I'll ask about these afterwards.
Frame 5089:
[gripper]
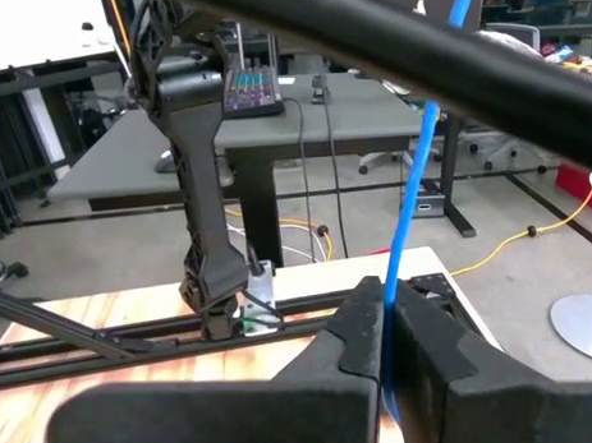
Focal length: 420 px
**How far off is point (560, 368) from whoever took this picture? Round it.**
The depth is 1.4 metres.

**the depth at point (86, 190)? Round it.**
I'd say 0.8 metres.

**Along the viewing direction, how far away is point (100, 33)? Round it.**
Its depth is about 2.6 metres.

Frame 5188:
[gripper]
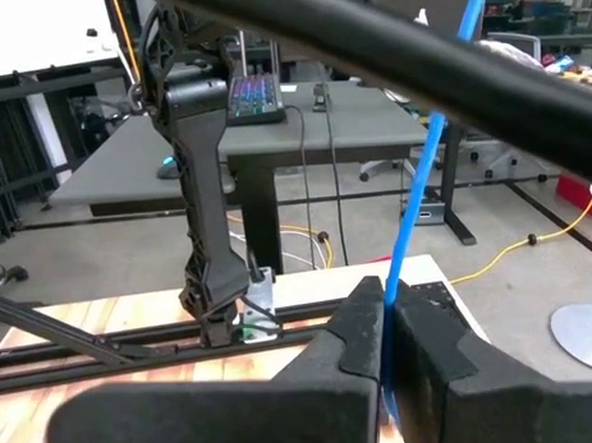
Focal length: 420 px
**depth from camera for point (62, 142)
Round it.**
Depth: 2.9 metres.

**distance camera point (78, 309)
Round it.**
I'd estimate 0.8 metres.

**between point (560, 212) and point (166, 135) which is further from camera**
Looks like point (560, 212).

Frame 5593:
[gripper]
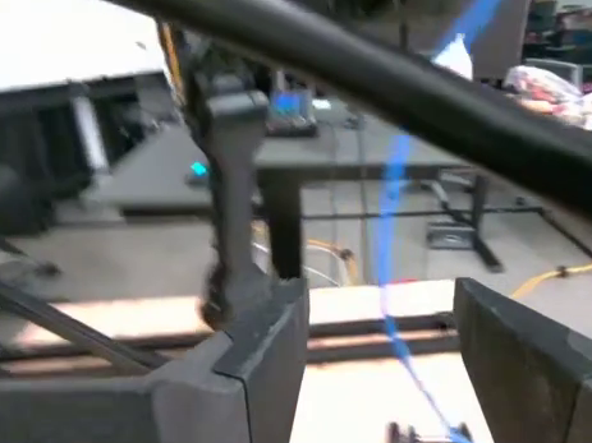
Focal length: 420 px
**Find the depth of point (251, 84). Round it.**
Looks like 0.4 metres.

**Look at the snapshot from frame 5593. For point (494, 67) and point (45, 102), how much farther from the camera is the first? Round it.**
Close to 0.4 metres.

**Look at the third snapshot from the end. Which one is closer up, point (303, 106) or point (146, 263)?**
Point (303, 106), I think.

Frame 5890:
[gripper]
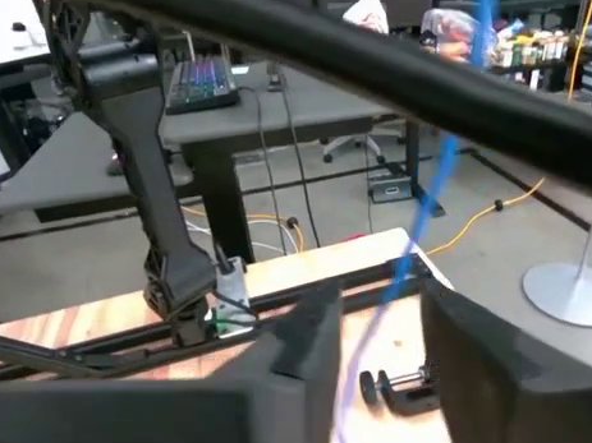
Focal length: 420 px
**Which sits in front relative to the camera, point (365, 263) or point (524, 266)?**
Point (365, 263) is closest.

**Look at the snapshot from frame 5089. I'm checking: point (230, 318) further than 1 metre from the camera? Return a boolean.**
False

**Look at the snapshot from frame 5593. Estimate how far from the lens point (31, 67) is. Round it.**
It's about 2.3 metres away.

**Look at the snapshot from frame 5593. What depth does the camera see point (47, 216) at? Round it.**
I'd say 2.6 metres.

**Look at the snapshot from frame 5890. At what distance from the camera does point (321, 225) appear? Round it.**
It's 2.3 metres away.

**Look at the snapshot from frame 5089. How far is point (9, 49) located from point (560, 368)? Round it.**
roughly 3.0 metres

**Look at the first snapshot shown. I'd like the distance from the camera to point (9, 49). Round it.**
Roughly 2.3 metres from the viewpoint.

